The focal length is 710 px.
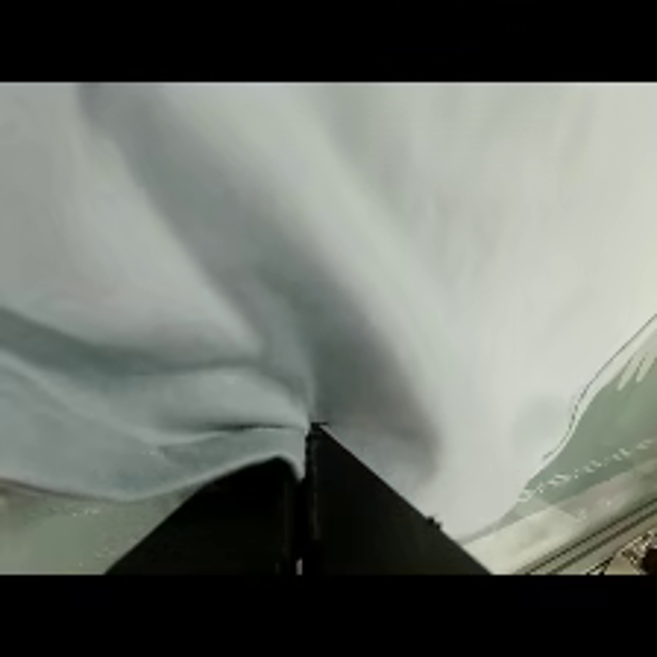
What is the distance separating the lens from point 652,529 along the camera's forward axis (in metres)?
0.442

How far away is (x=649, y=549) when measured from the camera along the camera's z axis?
1.491 feet
